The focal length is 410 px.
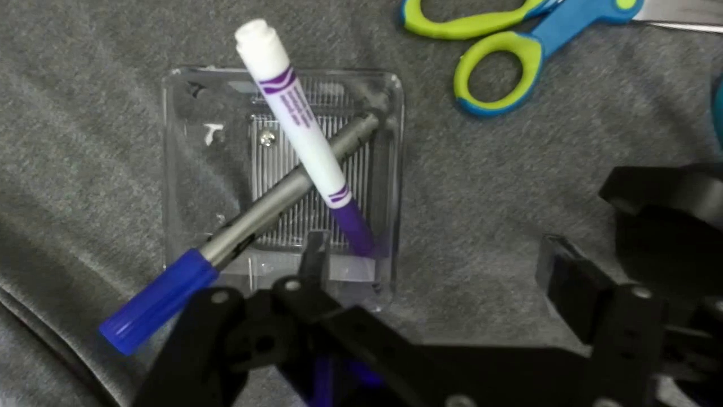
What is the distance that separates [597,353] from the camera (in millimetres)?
85

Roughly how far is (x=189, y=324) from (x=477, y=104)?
0.627ft

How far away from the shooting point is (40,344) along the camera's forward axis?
250 millimetres

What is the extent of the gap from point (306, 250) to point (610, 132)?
0.200 metres

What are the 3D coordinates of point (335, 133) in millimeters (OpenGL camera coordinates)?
(-16, 43, -246)

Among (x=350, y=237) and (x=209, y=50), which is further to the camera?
(x=209, y=50)

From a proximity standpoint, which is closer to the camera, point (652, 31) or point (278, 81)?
point (278, 81)

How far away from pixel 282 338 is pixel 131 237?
193 mm

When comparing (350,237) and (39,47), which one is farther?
(39,47)

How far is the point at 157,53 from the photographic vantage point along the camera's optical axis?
0.247 meters

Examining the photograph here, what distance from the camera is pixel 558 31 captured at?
8.91 inches

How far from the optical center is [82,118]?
253mm

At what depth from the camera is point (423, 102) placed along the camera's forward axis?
0.243 metres

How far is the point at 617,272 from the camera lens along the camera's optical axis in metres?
0.250

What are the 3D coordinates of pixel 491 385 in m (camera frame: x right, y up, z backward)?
(0.026, -0.036, -0.083)

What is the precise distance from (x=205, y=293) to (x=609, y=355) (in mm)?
94

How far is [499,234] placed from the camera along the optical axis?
25.1 cm

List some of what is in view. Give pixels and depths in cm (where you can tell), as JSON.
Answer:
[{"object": "clear square bowl", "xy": [209, 164]}, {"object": "purple cap", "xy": [352, 228], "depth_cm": 21.7}, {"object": "silver marker", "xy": [283, 195], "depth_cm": 19.7}]
